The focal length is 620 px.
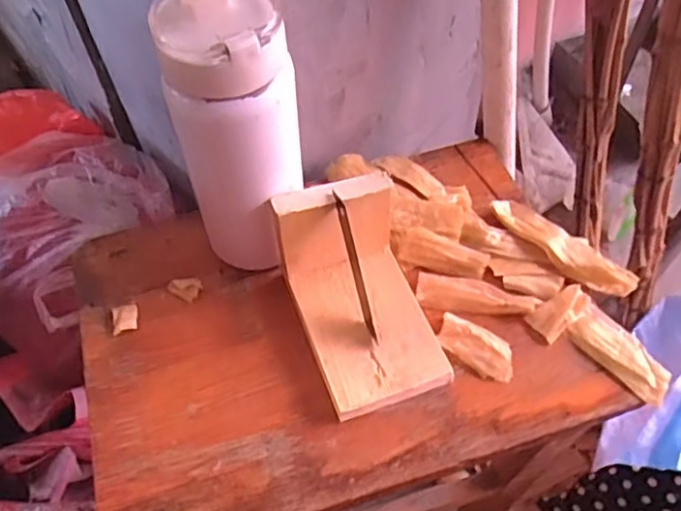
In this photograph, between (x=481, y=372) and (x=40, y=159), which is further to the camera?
(x=40, y=159)

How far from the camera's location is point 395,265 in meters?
0.431

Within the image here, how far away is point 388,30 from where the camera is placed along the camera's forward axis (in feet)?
1.518

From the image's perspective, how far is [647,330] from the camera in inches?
31.61

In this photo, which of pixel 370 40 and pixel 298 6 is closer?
pixel 298 6

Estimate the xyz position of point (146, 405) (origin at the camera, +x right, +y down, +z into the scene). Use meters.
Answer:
(-0.124, 0.095, 0.392)

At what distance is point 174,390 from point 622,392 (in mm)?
281

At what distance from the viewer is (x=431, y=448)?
37.5 cm

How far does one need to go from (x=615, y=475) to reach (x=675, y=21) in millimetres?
428

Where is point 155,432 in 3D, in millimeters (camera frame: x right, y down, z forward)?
(-115, 109, 381)

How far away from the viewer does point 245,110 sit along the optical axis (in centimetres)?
32.5

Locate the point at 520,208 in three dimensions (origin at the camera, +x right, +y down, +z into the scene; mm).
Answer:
(134, -35, 468)

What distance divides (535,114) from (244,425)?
33.54 inches

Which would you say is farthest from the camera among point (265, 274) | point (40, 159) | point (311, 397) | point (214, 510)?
point (40, 159)

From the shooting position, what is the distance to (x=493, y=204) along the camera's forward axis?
468 millimetres

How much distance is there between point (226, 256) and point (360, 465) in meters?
0.173

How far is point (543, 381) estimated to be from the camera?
400mm

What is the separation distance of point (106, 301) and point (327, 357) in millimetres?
167

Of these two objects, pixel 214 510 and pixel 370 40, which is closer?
pixel 214 510

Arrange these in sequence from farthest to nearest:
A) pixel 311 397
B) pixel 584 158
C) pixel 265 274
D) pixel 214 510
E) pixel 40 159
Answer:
1. pixel 584 158
2. pixel 40 159
3. pixel 265 274
4. pixel 311 397
5. pixel 214 510

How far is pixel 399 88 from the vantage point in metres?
0.518

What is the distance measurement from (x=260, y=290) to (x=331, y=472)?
13.7 centimetres

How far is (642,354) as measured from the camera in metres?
0.399
